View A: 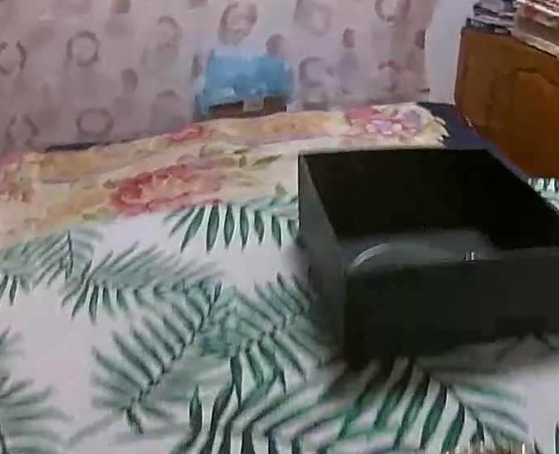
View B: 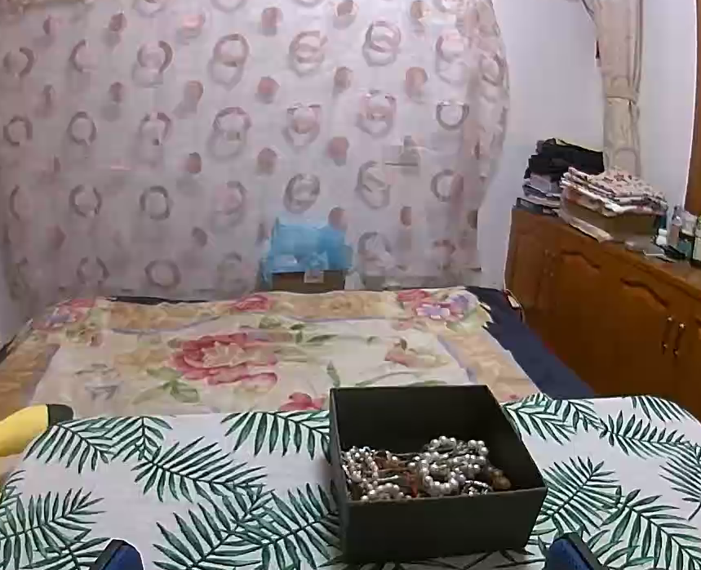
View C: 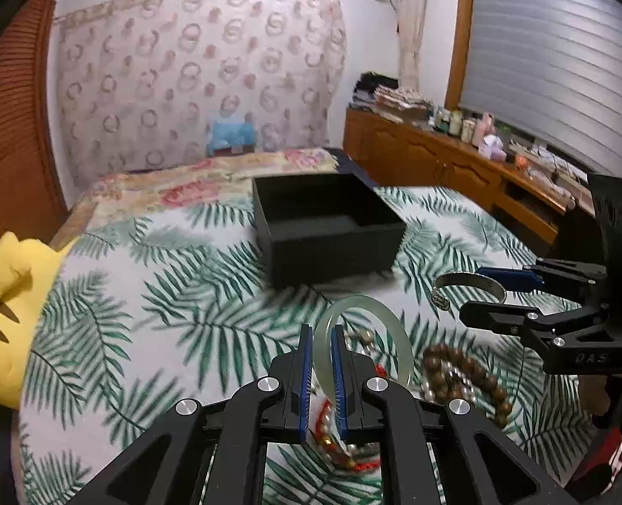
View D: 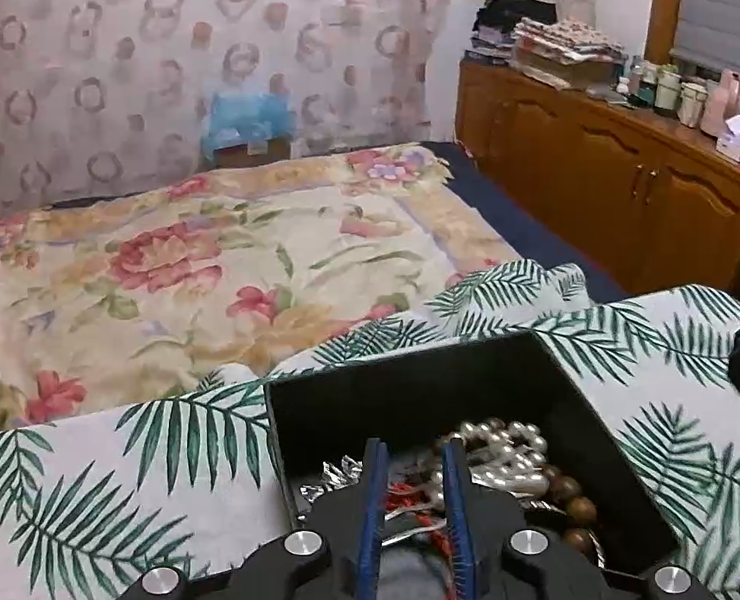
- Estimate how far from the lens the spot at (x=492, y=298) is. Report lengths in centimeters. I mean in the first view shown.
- around 22.0 centimeters
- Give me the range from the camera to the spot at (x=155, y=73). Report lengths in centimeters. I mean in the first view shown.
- around 199.3 centimeters
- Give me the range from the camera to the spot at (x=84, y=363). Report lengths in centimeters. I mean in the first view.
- around 24.6 centimeters
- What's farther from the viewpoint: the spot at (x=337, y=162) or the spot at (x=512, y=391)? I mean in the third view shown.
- the spot at (x=337, y=162)
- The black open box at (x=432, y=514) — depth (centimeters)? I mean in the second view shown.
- around 26.7 centimeters
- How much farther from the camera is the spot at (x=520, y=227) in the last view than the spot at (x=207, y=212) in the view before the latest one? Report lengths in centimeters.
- 72.0 centimeters
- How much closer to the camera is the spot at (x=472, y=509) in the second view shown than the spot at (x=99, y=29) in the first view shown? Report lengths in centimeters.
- 158.0 centimeters
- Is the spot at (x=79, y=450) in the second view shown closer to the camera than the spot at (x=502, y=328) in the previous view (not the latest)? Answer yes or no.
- no
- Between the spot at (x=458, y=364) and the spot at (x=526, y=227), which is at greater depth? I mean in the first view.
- the spot at (x=526, y=227)
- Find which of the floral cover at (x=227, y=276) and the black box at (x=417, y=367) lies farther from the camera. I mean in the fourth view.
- the floral cover
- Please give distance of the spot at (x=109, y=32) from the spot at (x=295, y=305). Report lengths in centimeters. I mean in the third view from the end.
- around 148.5 centimeters
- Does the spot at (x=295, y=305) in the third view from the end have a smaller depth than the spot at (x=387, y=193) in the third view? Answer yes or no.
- no
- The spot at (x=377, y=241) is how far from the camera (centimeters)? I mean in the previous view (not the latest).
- around 23.4 centimeters
